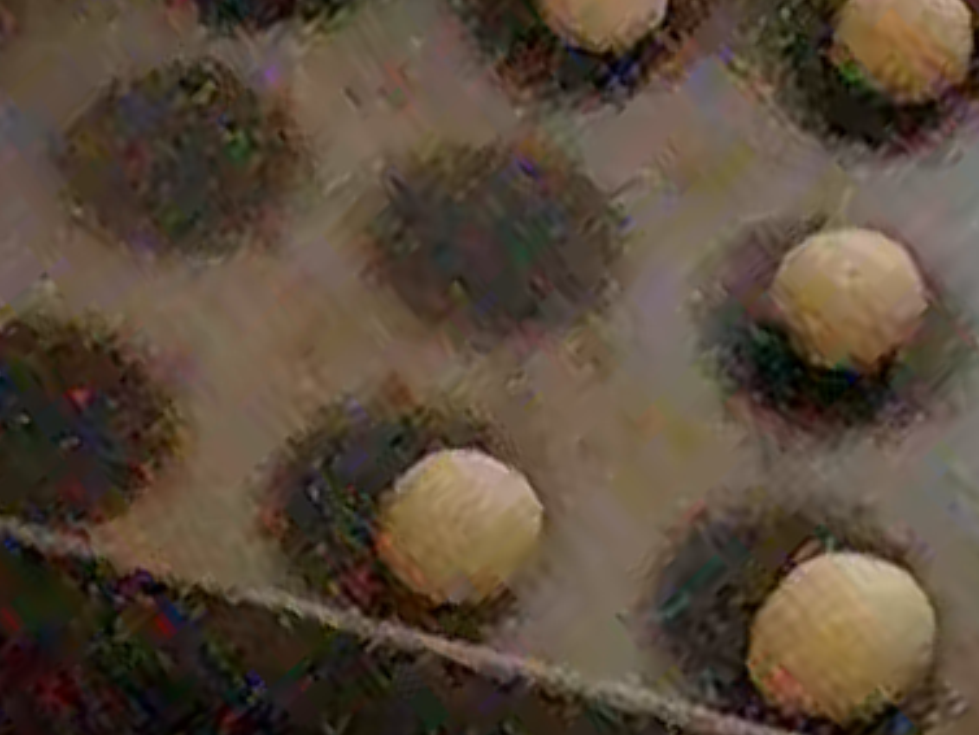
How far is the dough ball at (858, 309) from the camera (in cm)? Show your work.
Edge pixels: (767, 298), (929, 298)
Real size ≈ 5.3 cm
Size in pixels = 929 − 767 = 162 px
Focal length ≈ 1940 px
Distance from the camera = focal length × real size / size in pixels = 1940 × 5.3 / 162 = 63.5 cm
